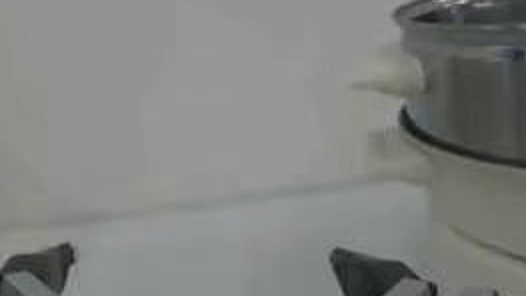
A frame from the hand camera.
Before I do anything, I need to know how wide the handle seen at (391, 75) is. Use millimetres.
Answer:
approximately 36mm
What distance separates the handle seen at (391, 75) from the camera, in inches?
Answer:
approximately 16in
